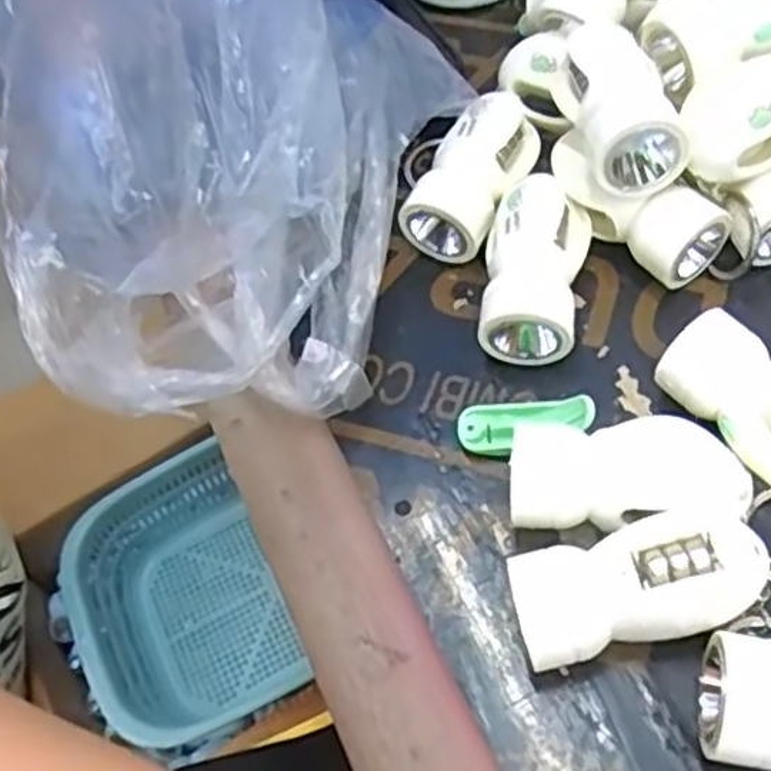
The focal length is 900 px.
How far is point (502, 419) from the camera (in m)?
0.27
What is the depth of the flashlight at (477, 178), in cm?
31.9
